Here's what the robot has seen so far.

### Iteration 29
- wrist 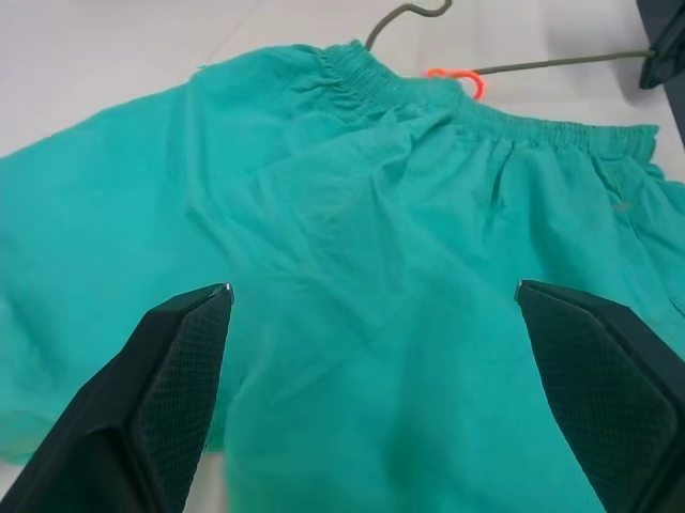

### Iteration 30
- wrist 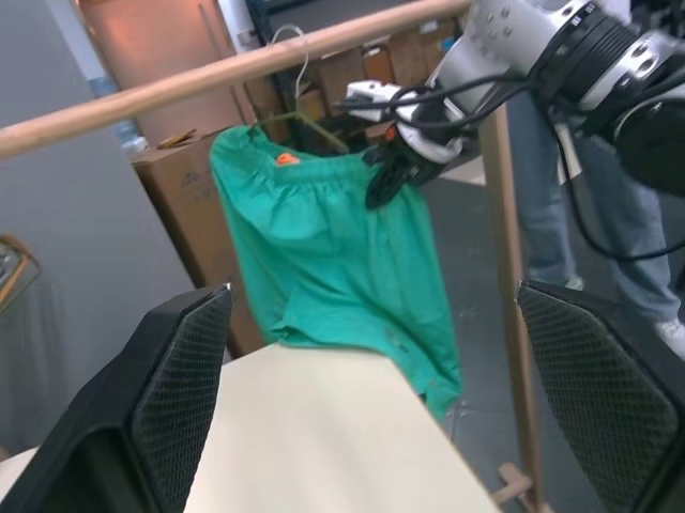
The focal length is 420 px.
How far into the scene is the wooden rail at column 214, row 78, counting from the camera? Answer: Estimated at 0.444 meters.
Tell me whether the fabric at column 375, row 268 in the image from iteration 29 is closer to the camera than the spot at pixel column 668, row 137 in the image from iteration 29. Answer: yes
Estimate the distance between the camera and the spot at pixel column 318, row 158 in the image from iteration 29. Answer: It's about 0.257 meters away.
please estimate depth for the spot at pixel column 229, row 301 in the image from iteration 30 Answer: Approximately 0.103 meters.
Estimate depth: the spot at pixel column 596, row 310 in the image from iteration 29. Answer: Roughly 0.077 meters.
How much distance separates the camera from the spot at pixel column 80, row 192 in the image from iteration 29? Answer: It's roughly 0.244 meters from the lens.
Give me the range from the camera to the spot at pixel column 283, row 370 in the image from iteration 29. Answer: It's 0.178 meters away.
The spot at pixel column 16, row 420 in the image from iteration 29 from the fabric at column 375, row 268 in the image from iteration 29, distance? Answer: Estimated: 0.162 meters.
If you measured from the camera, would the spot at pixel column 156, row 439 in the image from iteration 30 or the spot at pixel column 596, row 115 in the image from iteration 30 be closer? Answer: The spot at pixel column 156, row 439 in the image from iteration 30 is the nearer one.
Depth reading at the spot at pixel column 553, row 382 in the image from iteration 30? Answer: Estimated at 0.089 meters.
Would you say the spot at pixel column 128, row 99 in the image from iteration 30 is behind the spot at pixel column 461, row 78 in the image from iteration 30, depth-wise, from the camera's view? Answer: yes
